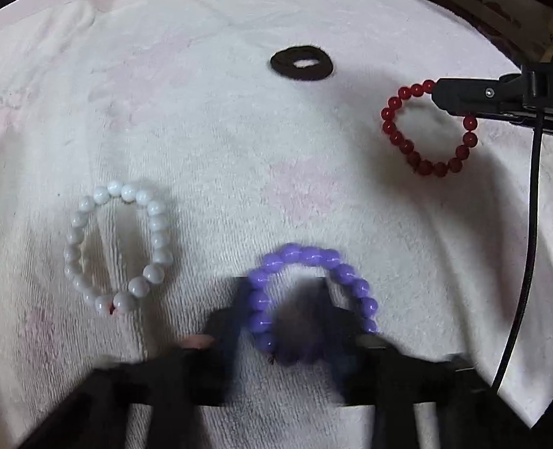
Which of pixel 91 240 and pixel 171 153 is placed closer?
pixel 91 240

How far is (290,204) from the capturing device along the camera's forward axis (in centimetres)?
14.7

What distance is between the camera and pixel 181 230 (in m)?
0.137

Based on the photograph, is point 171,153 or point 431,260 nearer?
point 431,260

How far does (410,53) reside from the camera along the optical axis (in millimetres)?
252

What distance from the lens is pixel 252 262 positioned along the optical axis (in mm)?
131

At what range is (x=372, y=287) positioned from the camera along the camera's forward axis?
0.419 ft

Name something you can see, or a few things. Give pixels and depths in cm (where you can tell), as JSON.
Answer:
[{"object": "purple bead bracelet", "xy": [307, 256]}, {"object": "white bead bracelet", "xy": [118, 247]}, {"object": "black hair tie", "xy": [301, 64]}, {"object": "black cable", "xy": [532, 218]}, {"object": "white towel", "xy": [230, 151], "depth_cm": 16.2}]

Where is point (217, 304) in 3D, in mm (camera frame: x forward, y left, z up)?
(122, 25, -34)

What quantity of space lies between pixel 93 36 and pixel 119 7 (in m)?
0.139

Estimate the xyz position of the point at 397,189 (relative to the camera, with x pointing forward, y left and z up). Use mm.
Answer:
(155, -68, 19)

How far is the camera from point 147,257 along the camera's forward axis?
0.130m

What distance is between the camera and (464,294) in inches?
5.00

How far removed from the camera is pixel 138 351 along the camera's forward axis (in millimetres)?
109

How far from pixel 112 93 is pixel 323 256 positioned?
0.636 feet

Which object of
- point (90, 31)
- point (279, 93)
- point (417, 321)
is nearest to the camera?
point (417, 321)

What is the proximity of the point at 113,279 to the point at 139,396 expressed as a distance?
0.238 feet

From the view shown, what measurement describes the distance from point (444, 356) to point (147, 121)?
0.218 meters
